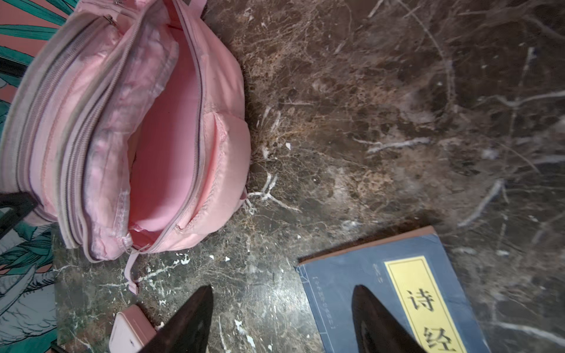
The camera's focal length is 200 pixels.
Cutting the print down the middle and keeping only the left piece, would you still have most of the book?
no
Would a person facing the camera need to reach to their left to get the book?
yes
